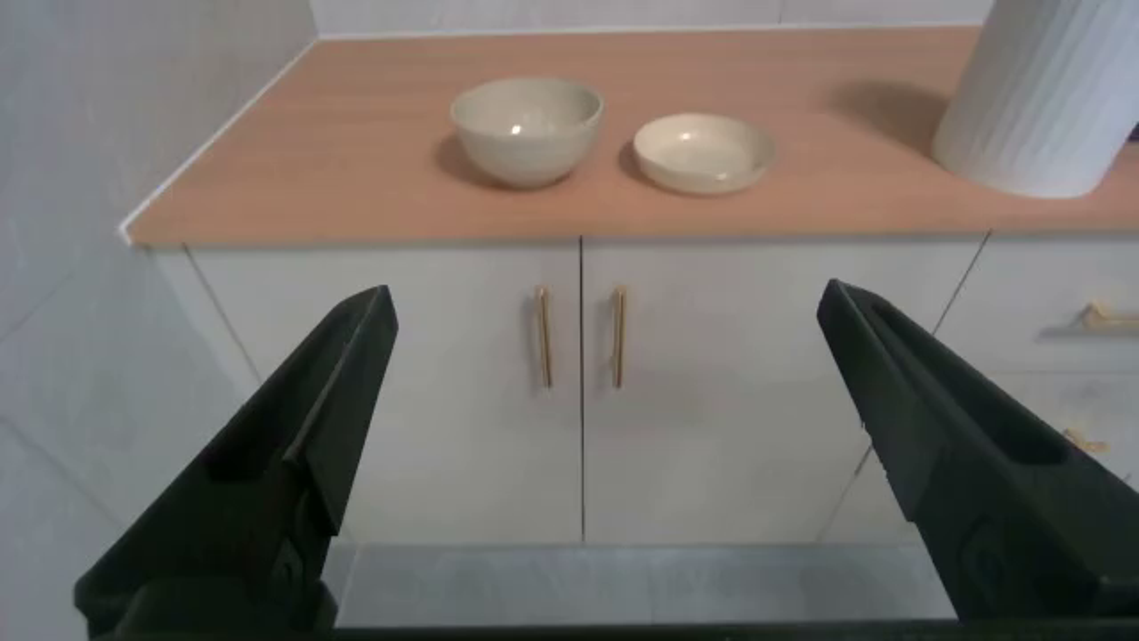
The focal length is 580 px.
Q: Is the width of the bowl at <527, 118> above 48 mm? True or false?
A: true
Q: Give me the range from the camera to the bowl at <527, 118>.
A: 23.7 in
